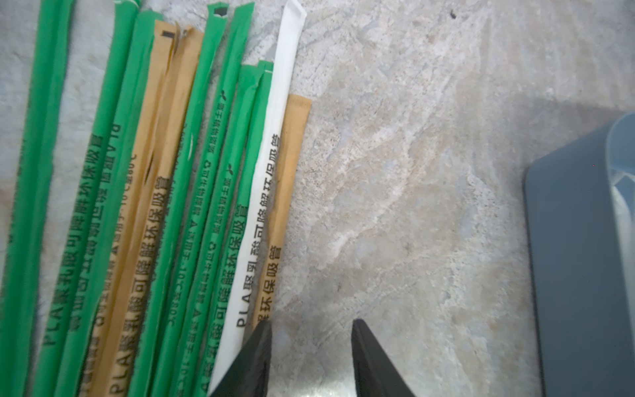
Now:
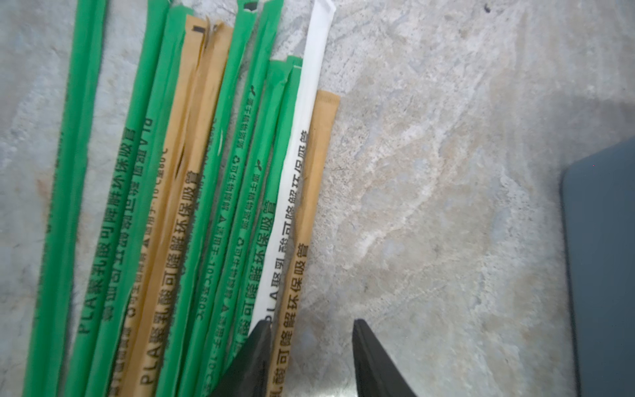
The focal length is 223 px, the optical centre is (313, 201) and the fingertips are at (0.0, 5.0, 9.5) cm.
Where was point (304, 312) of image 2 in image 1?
[278, 314]
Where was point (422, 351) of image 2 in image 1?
[394, 346]
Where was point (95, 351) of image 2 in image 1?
[62, 363]
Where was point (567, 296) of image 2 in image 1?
[530, 288]
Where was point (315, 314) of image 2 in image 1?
[289, 315]
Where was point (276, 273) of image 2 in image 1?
[248, 276]
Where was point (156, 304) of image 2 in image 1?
[125, 312]
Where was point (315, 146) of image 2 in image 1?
[287, 149]
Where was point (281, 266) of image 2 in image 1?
[254, 269]
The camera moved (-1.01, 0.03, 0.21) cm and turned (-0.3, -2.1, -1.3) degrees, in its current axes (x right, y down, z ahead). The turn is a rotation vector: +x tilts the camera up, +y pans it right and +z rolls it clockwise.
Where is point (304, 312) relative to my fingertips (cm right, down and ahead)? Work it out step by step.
Same point in image 1: (278, 314)
Lens distortion: small
Corrected for the turn = (278, 314) rotated by (0.3, 2.1, 1.3) degrees = (284, 311)
Shift in x = 284 − 304 = -20 px
Pixels from centre = 284 − 313 = -29 px
Depth = (focal length × move right − pixels from centre × move ahead) / shift = (223 × (-1.01) − (-29) × 0.21) / (-20) = (-225.23 − (-6.09)) / (-20) = -219.14 / (-20) = 11.0 cm
Right of the camera ≈ -0.4 cm
Down from the camera ≈ 5.1 cm
From the fingertips = (right, down, depth) − fingertips = (-0.4, 5.1, 11.0) − (0.0, 5.0, 9.5) = (-0.4, 0.1, 1.5) cm
Would closing now pinch that exact spot? maybe
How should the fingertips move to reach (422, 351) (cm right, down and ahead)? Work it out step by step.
Same point in image 1: (394, 346)
Lens distortion: small
Corrected for the turn = (394, 346) rotated by (0.3, 2.1, 1.3) degrees = (400, 348)
Shift in x = 400 − 422 = -22 px
Pixels from centre = 400 − 313 = 87 px
Depth = (focal length × move right − pixels from centre × move ahead) / shift = (223 × (-1.01) − 87 × 0.21) / (-22) = (-225.23 − 18.27) / (-22) = -243.5 / (-22) = 11.1 cm
Right of the camera ≈ 5.4 cm
Down from the camera ≈ 7.0 cm
From the fingertips = (right, down, depth) − fingertips = (5.4, 7.0, 11.1) − (0.0, 5.0, 9.5) = (5.4, 2.0, 1.6) cm
Would closing now pinch that exact spot? no
